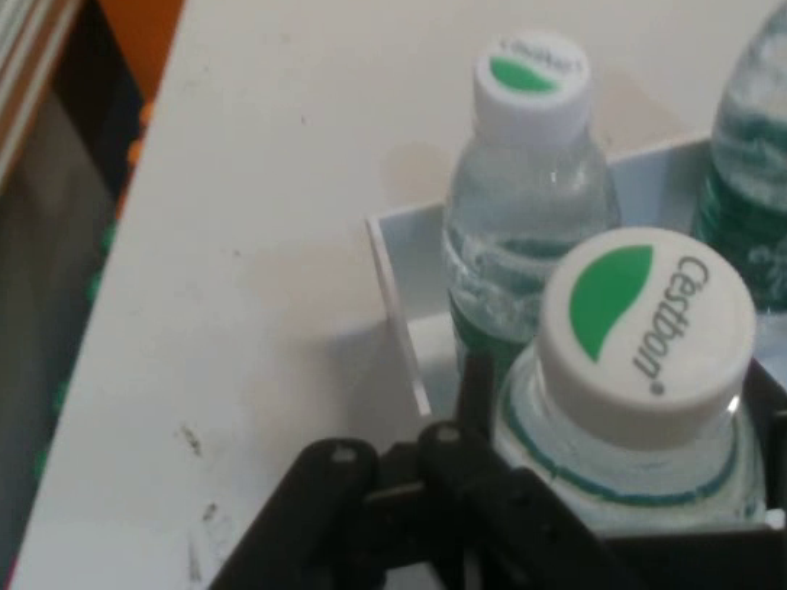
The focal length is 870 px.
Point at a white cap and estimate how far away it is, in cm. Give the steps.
Pixel: (648, 318)
Edge pixels: (627, 447), (663, 231)
Size in pixels = sqrt((663 - 627)^2 + (447 - 231)^2) = 219 px
Real size ≈ 3.8 cm
Depth = focal length * real size / size in pixels = 870 * 3.8 / 219 = 15.1 cm
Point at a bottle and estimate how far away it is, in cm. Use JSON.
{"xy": [619, 408], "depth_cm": 13.7}
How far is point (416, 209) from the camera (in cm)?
35.1
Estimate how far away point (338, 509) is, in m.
0.119
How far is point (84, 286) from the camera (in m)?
0.891
